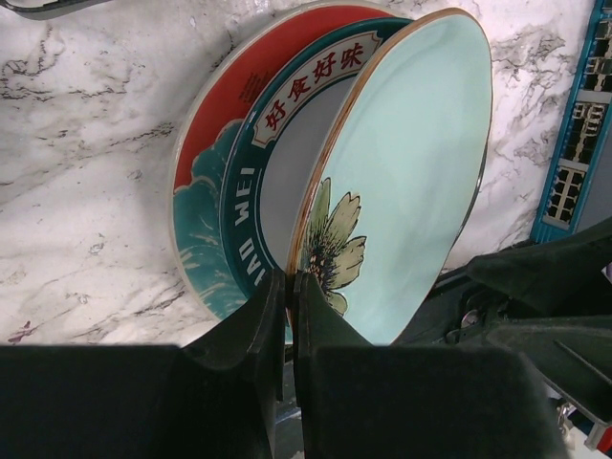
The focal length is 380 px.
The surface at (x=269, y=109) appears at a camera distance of 18.4 cm.
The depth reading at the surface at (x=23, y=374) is 3.2 cm.
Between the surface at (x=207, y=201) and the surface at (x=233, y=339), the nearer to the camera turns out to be the surface at (x=233, y=339).
